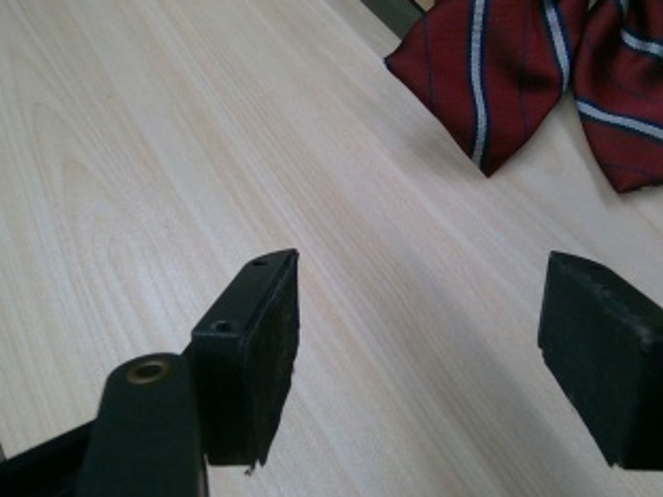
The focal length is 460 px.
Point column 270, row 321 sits 8.4 centimetres from the camera.
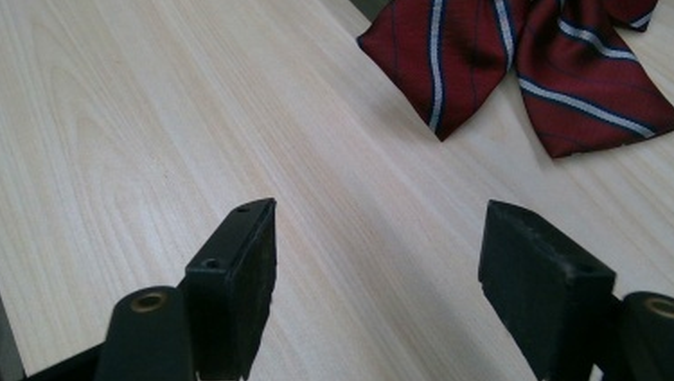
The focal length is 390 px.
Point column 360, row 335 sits 16.1 centimetres from the camera.
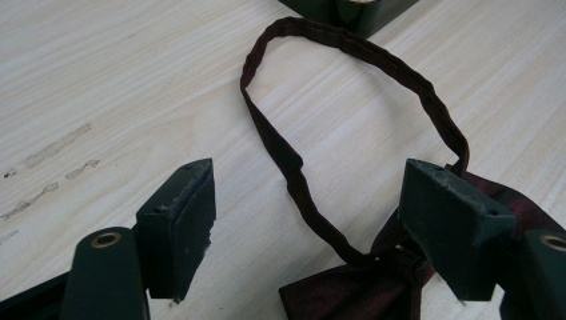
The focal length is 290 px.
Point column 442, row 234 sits 7.7 centimetres from the camera.
